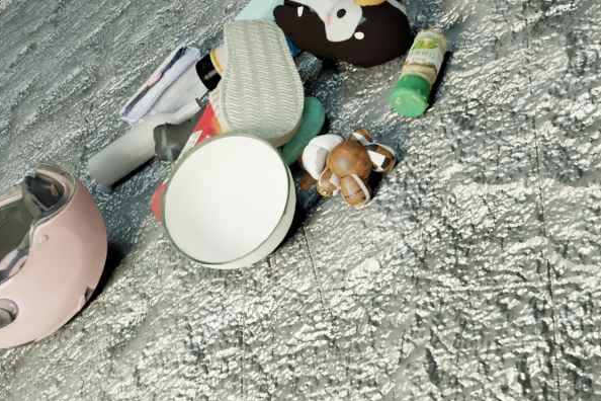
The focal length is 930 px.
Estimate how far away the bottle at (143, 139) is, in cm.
138.4
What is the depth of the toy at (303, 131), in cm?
114.4
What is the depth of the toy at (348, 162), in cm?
100.4
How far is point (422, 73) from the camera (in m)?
1.026
